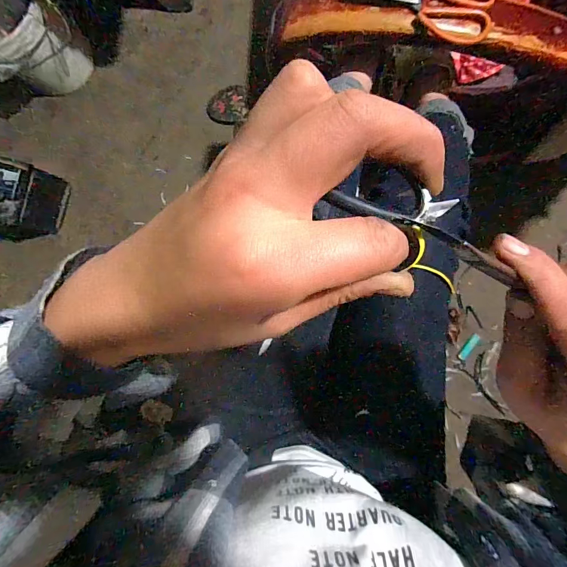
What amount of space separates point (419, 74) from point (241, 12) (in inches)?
27.10

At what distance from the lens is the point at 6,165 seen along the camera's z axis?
958mm

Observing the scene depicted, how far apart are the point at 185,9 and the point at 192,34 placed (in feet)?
0.20

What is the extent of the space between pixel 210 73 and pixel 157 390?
3.629 ft

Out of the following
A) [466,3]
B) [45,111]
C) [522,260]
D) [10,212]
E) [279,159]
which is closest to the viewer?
[279,159]

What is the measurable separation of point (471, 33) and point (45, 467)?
1.993ft

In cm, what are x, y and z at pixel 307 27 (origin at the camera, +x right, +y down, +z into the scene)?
(3.6, -35.5, 48.4)

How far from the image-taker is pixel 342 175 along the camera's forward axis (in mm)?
113

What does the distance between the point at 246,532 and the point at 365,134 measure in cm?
24.4

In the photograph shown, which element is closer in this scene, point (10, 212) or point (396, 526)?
point (396, 526)

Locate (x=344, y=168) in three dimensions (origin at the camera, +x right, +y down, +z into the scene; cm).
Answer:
(1.9, -3.6, 11.0)

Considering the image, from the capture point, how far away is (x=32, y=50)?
2.999ft

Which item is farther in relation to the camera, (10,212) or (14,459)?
(10,212)

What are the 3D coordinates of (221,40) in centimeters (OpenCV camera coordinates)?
(-17.8, -72.0, 105.4)

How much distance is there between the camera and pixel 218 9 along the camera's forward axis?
1.02m

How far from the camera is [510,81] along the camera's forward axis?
66.0 cm

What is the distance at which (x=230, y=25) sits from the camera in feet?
3.40

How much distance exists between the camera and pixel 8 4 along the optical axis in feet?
3.10

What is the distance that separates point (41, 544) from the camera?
181 millimetres

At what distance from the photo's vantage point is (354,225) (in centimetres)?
12.0

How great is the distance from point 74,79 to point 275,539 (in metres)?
1.24

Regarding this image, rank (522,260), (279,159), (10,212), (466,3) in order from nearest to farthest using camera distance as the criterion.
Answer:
(279,159), (522,260), (466,3), (10,212)

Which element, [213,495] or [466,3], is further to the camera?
[466,3]
